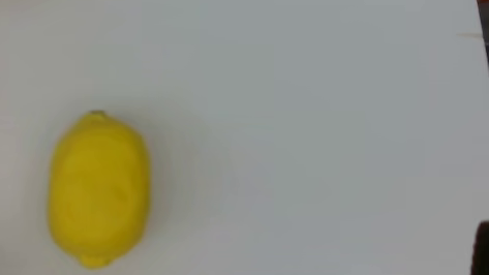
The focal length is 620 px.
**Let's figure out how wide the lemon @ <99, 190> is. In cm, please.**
About 5.5 centimeters, judging by the image.

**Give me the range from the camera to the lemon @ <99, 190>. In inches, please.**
It's 13.2 inches away.

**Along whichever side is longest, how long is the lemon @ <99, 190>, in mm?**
About 88 millimeters, I think.

